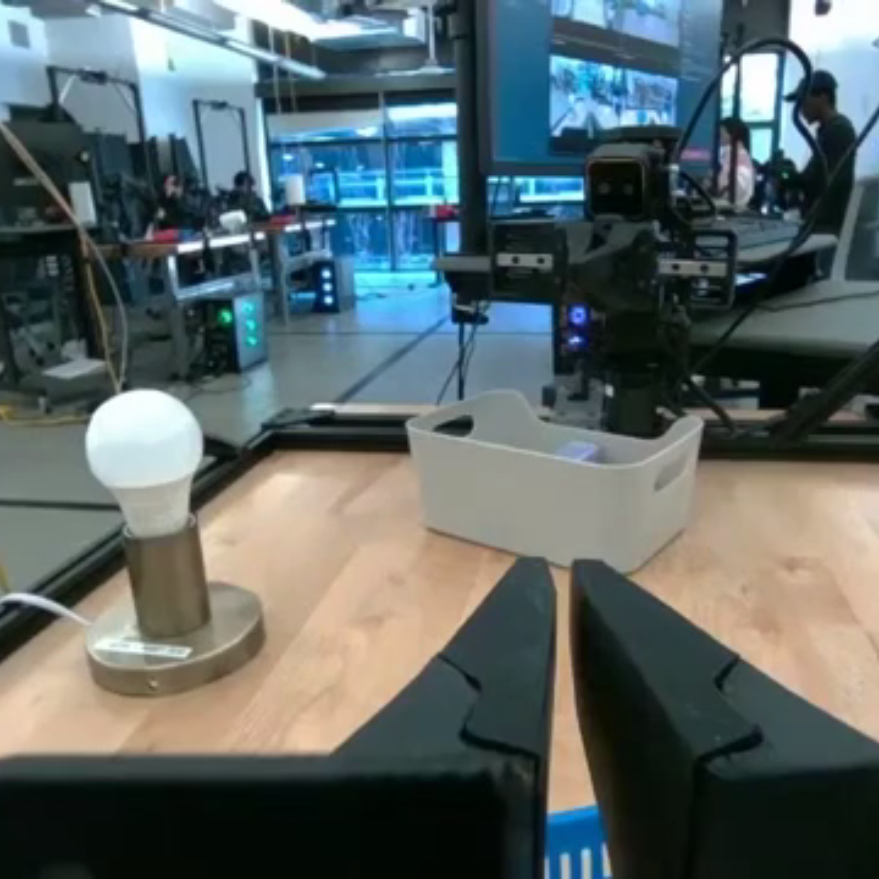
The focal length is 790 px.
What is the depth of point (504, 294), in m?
1.214
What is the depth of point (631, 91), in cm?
130.0
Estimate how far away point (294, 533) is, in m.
0.618
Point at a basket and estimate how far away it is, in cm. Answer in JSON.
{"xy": [533, 501], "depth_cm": 54.1}
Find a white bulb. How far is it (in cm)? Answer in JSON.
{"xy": [142, 435], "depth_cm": 40.8}
